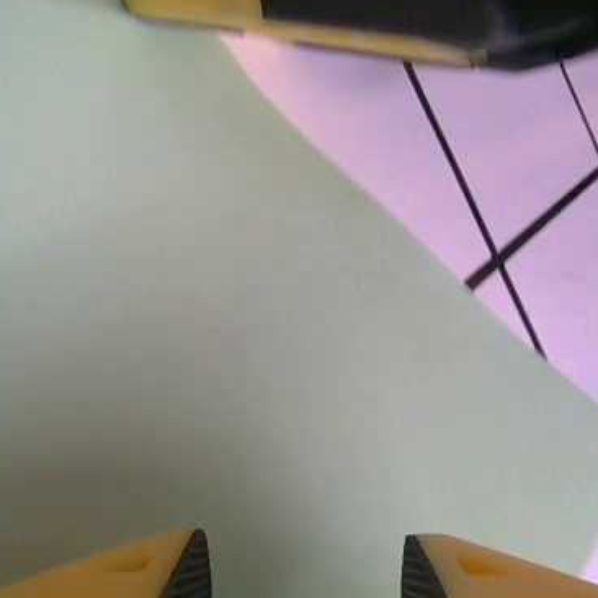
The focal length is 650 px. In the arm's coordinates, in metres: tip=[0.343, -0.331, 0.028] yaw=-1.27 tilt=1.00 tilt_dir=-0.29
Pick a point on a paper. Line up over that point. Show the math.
Paper: at (93, 314)
Where the gripper would land: (227, 559)
Gap right in the picture ≈ -0.027 m
Gap up in the picture ≈ 0.038 m
Picture right, in the arm's axes = (cos(yaw), sin(yaw)) = (cos(-1.27), sin(-1.27)) = (0.296, -0.955)
Picture up, in the arm's axes = (-sin(yaw), cos(yaw)) = (0.955, 0.296)
Move = gap right × picture right + gap up × picture up = -0.027 × (0.296, -0.955) + 0.038 × (0.955, 0.296) = (0.028, 0.037) m
Goal = tip + move = (0.343, -0.331) + (0.028, 0.037) = (0.371, -0.294) m
Length of the move = √(0.028² + 0.037²) = 0.046 m
Lined up to begin with (within 0.02 m)? 0.046 ≥ 0.02, so no
